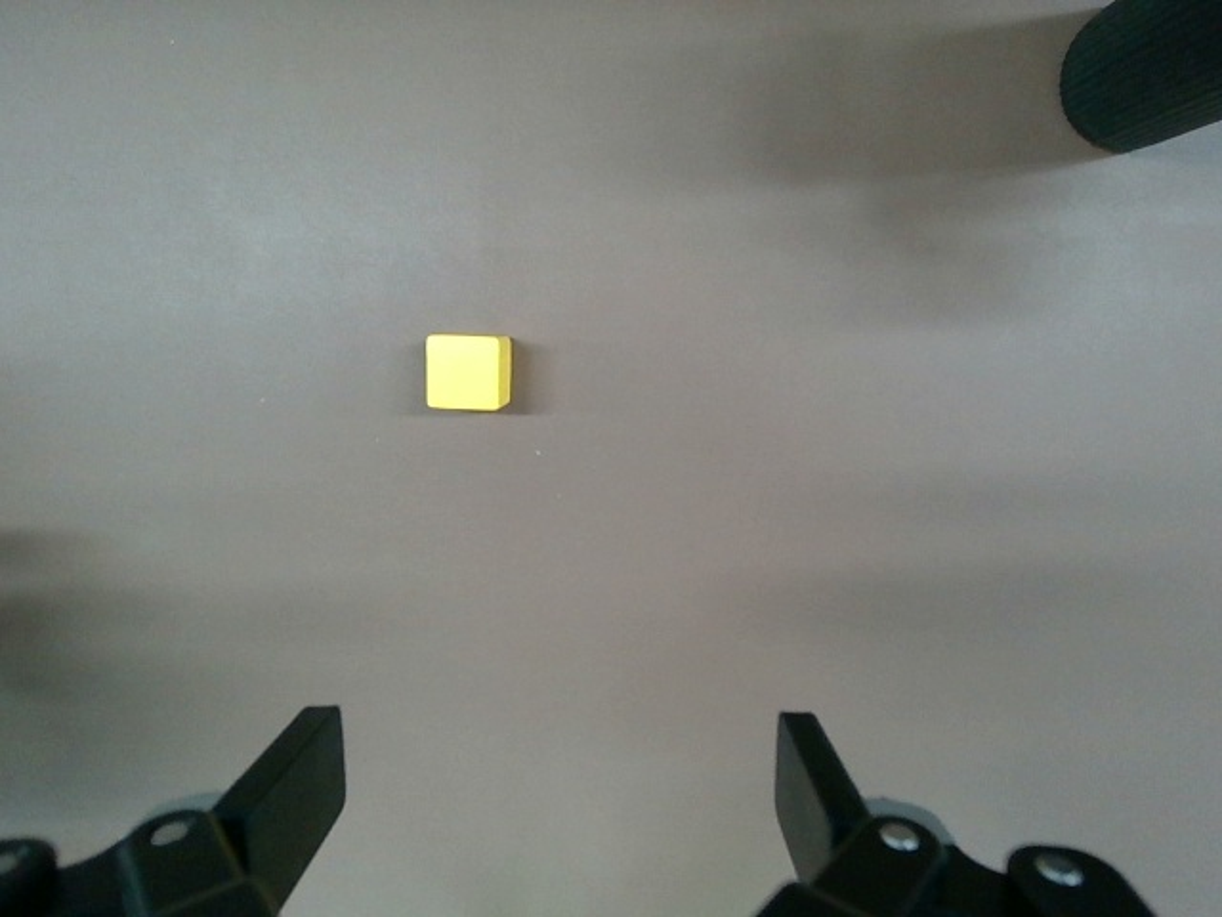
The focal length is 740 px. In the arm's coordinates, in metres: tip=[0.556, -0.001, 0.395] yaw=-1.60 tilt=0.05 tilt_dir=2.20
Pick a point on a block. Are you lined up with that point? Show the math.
Block: pixel (468, 371)
Where the gripper would land: (618, 462)
Gap right in the picture ≈ -0.098 m
Gap up in the picture ≈ 0.071 m
Picture right, in the arm's axes = (cos(yaw), sin(yaw)) = (cos(-1.60), sin(-1.60)) = (-0.029, -1.000)
Picture up, in the arm's axes = (-sin(yaw), cos(yaw)) = (1.000, -0.029)
Move = gap right × picture right + gap up × picture up = -0.098 × (-0.029, -1.000) + 0.071 × (1.000, -0.029) = (0.074, 0.096) m
New position = tip + move = (0.556, -0.001) + (0.074, 0.096) = (0.630, 0.095) m
Length of the move = √(0.074² + 0.096²) = 0.121 m
Lined up (within 0.02 m)? 0.121 ≥ 0.02, so no
